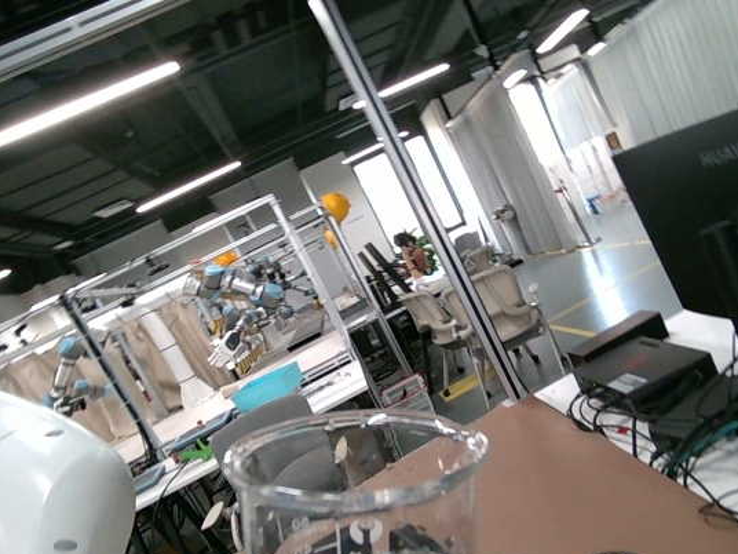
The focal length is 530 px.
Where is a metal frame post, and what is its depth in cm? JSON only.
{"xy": [357, 75], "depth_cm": 113.6}
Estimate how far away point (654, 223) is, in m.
0.889
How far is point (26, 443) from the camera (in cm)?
38.4
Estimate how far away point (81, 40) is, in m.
1.062
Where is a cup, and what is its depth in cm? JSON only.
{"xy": [360, 538], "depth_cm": 9.4}
